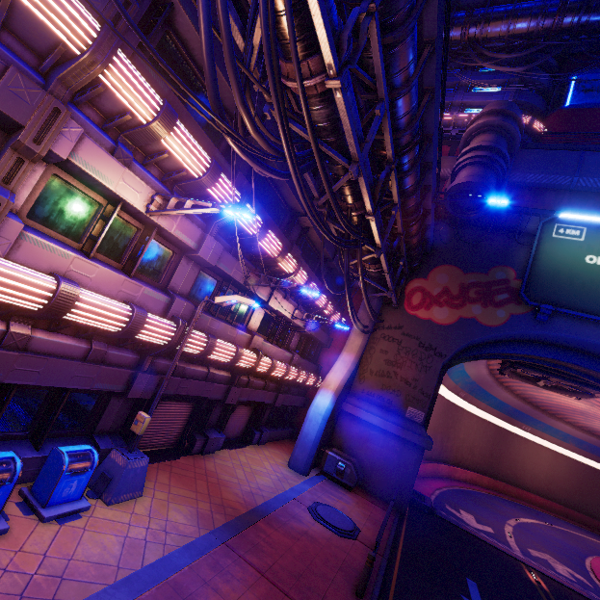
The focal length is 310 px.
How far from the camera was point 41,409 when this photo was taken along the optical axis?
302 inches

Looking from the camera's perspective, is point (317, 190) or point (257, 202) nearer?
point (317, 190)

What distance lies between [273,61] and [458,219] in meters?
18.1

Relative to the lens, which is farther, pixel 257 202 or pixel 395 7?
pixel 257 202

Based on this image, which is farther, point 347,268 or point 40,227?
point 347,268

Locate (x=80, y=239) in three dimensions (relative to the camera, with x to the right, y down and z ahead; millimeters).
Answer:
(-5342, -1478, 7460)

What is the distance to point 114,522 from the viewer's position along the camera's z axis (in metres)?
7.19

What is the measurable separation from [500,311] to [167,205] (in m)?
18.6

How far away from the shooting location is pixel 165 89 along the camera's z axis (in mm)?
7606

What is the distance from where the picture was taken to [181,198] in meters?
7.67

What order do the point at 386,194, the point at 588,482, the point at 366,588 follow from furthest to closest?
1. the point at 588,482
2. the point at 386,194
3. the point at 366,588

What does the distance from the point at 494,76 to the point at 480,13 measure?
622 centimetres

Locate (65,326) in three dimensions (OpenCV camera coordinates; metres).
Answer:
(-5.35, 0.59, 6.97)

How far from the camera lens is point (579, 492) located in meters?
42.3

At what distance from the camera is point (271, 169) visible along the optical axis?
6922mm

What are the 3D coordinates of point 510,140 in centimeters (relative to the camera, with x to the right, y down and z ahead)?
(1284, -974, 1891)

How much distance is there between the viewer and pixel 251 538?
28.7 feet

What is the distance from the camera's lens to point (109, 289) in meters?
7.73

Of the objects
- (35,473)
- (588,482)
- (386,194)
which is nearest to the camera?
(35,473)

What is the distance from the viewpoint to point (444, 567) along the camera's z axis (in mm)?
12445

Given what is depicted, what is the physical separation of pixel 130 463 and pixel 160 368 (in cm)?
294

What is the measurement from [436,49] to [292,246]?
8.59 metres

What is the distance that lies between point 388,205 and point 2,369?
46.4 feet
